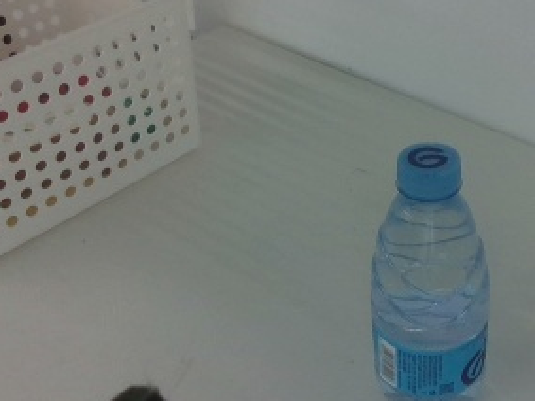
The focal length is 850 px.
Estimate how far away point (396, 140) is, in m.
0.726
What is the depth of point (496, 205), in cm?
65.4
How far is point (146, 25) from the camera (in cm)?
61.1
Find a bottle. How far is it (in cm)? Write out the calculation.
Pixel: (428, 263)
Edge pixels: (373, 280), (488, 280)
Size in pixels = 488 - 373 = 115 px
True size ~ 6.1 cm
Distance from the camera = focal length * true size / size in pixels = 850 * 6.1 / 115 = 45.1 cm
